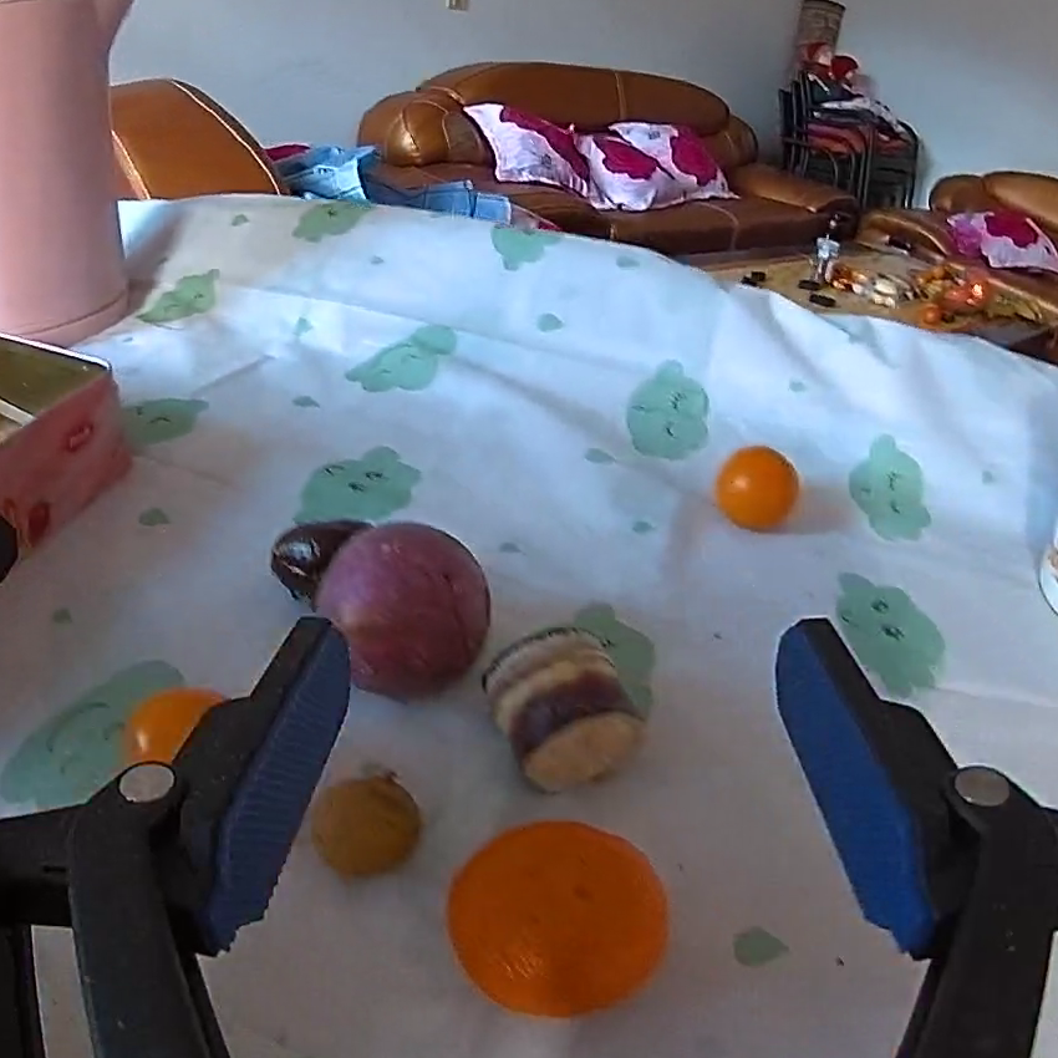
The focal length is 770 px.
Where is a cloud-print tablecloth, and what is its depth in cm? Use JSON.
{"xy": [552, 370], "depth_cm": 41.3}
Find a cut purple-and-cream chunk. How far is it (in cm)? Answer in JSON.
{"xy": [566, 706], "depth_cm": 18.4}
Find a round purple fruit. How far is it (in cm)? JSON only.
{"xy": [405, 609], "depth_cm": 19.5}
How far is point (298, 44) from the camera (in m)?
2.358
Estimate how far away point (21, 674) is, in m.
0.191
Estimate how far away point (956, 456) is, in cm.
36.0
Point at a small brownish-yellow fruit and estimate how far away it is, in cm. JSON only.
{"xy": [367, 820], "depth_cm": 15.9}
